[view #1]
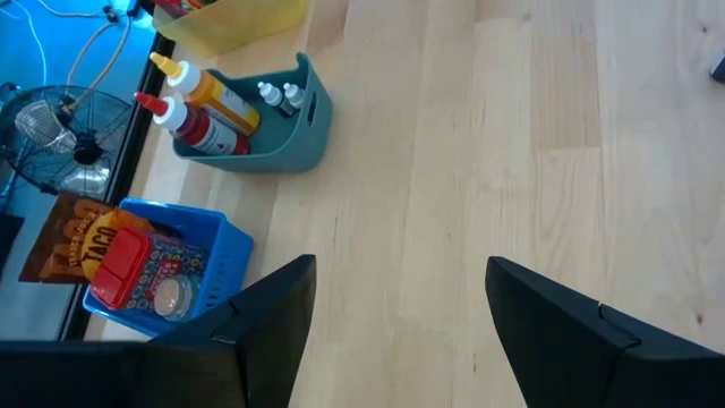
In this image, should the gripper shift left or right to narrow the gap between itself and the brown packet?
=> Left.
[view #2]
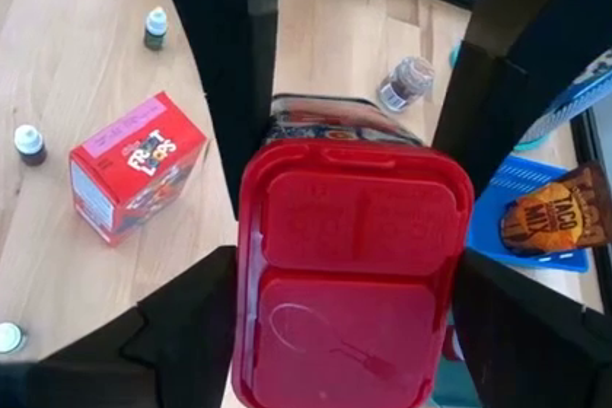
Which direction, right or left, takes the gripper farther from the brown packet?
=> Left.
